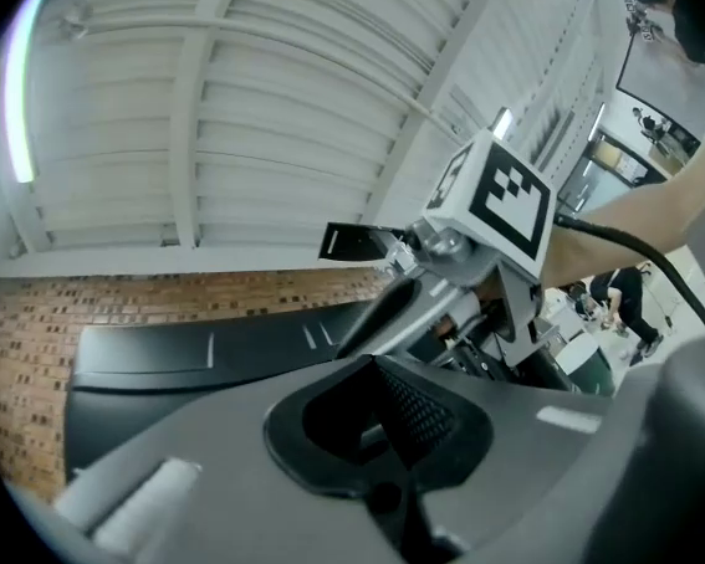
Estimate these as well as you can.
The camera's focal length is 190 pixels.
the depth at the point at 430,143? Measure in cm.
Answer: Maybe 126.9 cm.
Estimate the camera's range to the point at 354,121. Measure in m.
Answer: Around 1.008 m.
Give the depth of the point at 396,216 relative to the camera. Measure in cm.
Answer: 177.7 cm or so.
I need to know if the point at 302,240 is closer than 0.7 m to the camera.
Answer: nope
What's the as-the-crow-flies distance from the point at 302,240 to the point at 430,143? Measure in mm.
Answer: Best guess: 1399 mm.
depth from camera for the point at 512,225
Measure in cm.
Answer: Roughly 7.3 cm.
